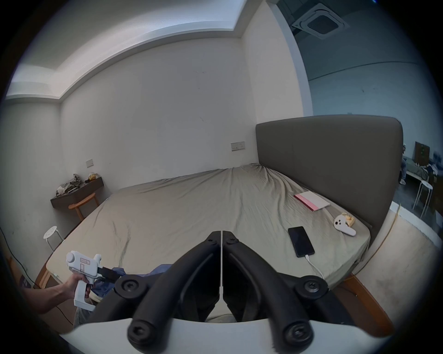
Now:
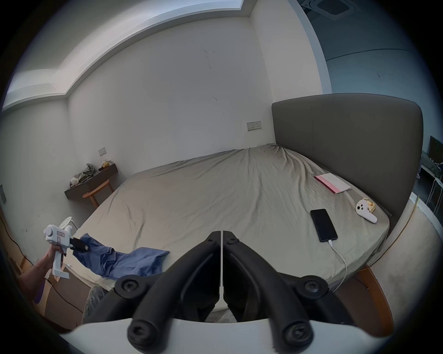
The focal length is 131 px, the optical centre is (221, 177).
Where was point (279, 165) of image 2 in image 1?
[260, 185]
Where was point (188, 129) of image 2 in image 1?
[174, 148]
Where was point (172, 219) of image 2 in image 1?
[156, 237]
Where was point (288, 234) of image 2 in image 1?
[266, 251]
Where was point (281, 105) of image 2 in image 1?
[264, 126]
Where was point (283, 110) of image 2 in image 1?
[266, 131]
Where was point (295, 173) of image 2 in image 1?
[276, 192]
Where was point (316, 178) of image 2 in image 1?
[295, 197]
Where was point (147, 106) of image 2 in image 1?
[135, 122]
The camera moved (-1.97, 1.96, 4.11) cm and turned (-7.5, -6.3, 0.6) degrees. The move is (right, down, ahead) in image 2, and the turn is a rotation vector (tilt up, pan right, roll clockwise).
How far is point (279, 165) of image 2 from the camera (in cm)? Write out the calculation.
Same point in image 1: (260, 185)
Lens distortion: small
With the camera's turn undone = (260, 185) rotated by (7.5, 6.3, -0.6) degrees = (276, 167)
Disparity in x = 276 - 279 = -3 px, too small to triangulate
Depth ≈ 93.1 cm
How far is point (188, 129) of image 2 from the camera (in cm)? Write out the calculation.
Same point in image 1: (174, 148)
Lens distortion: small
With the camera's turn undone = (174, 148) rotated by (7.5, 6.3, -0.6) degrees = (188, 131)
Disparity in y = 131 - 129 = 2 px, too small to triangulate
Depth ≈ 143.1 cm
